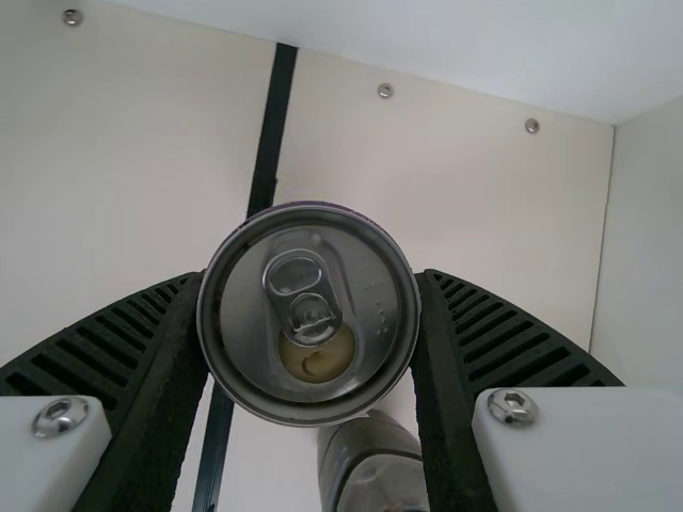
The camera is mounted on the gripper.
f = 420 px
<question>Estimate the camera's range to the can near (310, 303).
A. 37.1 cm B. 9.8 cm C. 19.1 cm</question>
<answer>B. 9.8 cm</answer>
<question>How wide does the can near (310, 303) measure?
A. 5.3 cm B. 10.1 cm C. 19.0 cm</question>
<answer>A. 5.3 cm</answer>
